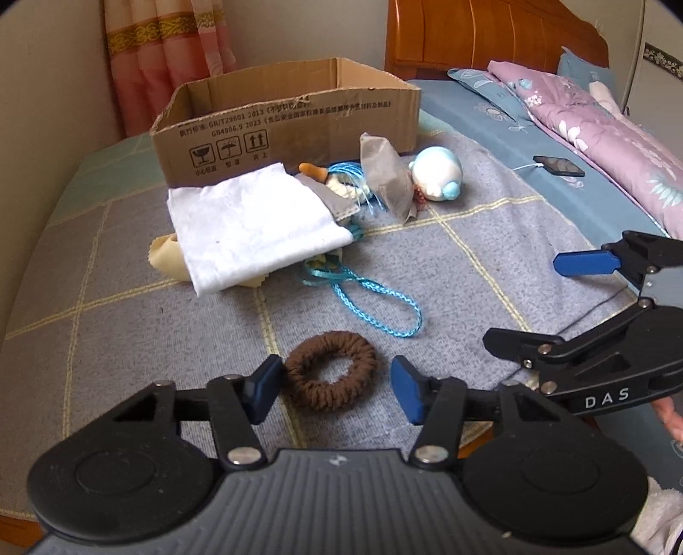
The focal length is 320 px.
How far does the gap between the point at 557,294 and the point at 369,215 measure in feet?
0.531

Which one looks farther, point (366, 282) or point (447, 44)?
point (447, 44)

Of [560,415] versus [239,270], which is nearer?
[560,415]

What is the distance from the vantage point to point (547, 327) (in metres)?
0.176

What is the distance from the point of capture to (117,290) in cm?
20.0

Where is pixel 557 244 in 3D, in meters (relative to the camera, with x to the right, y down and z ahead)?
(0.199, -0.038, 0.237)

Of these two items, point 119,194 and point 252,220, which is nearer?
point 252,220

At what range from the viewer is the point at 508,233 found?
0.235 meters

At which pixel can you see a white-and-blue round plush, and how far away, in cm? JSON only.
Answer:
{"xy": [438, 177], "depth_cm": 24.2}

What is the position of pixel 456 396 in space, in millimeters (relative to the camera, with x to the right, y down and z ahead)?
(36, 33, 87)

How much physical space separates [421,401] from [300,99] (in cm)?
24.5

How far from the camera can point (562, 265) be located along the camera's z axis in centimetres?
20.3

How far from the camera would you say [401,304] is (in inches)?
7.61

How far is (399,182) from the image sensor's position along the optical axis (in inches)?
9.02

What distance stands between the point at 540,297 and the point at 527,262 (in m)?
0.034

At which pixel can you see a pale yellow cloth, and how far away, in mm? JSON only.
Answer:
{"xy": [164, 256], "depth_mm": 184}

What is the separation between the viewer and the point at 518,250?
0.728 ft

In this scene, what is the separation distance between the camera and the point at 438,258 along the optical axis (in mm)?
220

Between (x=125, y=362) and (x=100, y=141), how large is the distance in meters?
0.597
